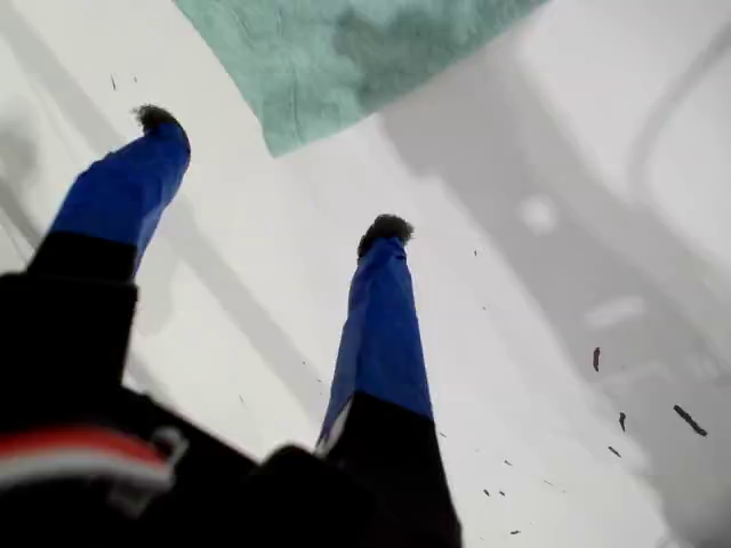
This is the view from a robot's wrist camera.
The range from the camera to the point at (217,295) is 0.346 meters.
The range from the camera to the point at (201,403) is 0.416 meters.
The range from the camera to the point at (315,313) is 0.308 meters.
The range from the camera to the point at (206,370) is 0.392 meters.
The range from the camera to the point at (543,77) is 0.180 meters.
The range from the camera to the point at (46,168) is 0.390 meters.
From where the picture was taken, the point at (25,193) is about 0.420 meters away.
